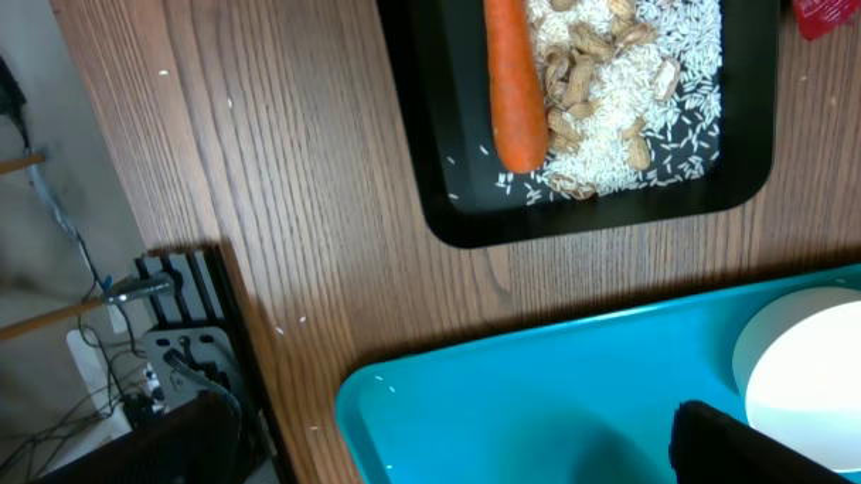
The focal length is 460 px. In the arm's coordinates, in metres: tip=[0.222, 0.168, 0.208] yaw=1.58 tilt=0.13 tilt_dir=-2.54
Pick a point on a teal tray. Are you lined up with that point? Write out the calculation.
Teal tray: pixel (517, 419)
Where the gripper would land: (478, 195)
Gap right in the picture ≈ 0.035 m
Gap up in the picture ≈ -0.174 m
Picture right, in the arm's axes = (cos(yaw), sin(yaw)) = (cos(1.58), sin(1.58)) = (-0.009, 1.000)
Picture up, in the arm's axes = (-sin(yaw), cos(yaw)) = (-1.000, -0.009)
Move = gap right × picture right + gap up × picture up = 0.035 × (-0.009, 1.000) + (-0.174) × (-1.000, -0.009) = (0.174, 0.037) m
Goal = tip + move = (0.222, 0.168) + (0.174, 0.037) = (0.396, 0.205) m
Distance to move = √(0.174² + 0.037²) = 0.178 m
Lined up (within 0.02 m)? 0.178 ≥ 0.02, so no
